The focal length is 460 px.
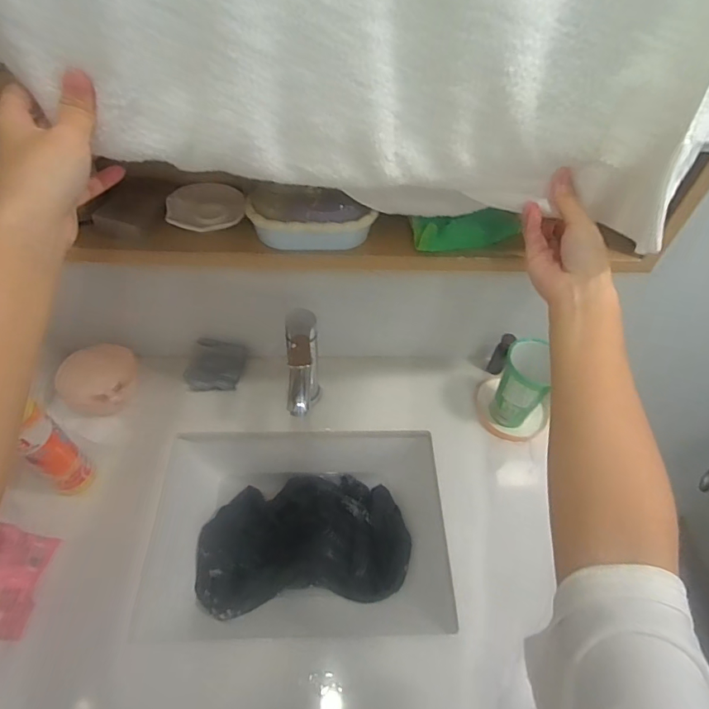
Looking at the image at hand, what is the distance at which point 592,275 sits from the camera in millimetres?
384

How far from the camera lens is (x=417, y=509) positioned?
2.314 feet

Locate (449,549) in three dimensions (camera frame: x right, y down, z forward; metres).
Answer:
(0.128, 0.264, 0.626)

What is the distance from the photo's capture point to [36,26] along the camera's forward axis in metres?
0.28

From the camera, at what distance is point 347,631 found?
2.048 ft

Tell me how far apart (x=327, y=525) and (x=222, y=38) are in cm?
65.6

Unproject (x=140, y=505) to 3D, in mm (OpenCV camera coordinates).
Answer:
(-293, 207, 634)

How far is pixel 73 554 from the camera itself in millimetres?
586

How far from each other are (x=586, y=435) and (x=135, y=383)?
63.5 cm

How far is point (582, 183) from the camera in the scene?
1.282 feet

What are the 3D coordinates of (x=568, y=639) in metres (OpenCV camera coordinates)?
(0.130, 0.173, 0.281)

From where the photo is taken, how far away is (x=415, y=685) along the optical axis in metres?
0.55

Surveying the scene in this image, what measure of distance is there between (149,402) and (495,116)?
2.002 feet

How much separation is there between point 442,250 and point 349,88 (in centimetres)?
22.4

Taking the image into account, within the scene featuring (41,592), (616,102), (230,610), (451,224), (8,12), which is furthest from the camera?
(230,610)

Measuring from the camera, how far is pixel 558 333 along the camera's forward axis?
0.38 m

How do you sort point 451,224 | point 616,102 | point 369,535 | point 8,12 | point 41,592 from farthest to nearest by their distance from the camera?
point 369,535 → point 41,592 → point 451,224 → point 616,102 → point 8,12

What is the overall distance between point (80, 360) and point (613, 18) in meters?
0.74

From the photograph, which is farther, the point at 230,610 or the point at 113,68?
the point at 230,610

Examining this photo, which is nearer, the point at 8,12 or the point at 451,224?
the point at 8,12

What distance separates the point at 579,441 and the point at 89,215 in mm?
518

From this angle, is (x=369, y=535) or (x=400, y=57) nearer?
(x=400, y=57)

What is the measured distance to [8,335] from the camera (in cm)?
26.9
